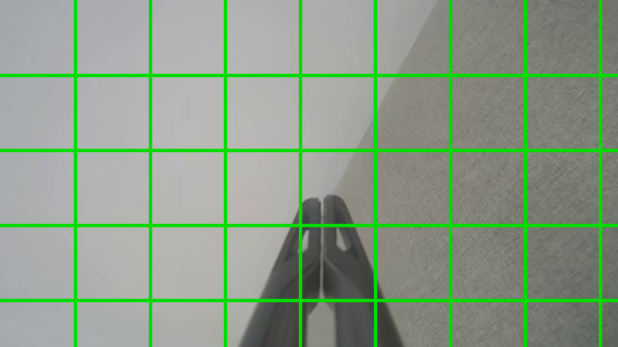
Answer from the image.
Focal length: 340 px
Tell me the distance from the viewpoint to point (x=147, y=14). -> ~44.6 centimeters
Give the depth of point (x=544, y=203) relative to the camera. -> ~16.6 centimeters
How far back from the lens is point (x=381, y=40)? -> ~53.3 centimeters
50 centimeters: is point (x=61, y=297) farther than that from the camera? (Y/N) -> Y
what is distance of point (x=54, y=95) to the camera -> ~48.9 centimeters
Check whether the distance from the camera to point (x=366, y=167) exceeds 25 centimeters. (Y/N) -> Y
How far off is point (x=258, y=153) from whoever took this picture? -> ~57.7 centimeters
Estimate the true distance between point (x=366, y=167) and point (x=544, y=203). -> ~22.6 centimeters
